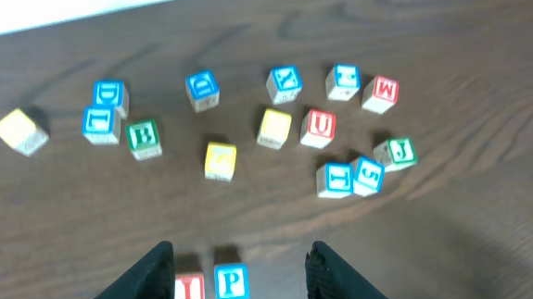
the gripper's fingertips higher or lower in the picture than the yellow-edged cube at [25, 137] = Lower.
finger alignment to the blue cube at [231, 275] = Left 0.2 in, then down 6.0 in.
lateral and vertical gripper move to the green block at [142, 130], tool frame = Left 3.9 in, then down 1.8 in.
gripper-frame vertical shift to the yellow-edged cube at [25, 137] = Down 1.8 in.
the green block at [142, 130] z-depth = 12.3 in.
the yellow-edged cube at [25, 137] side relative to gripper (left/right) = Left.
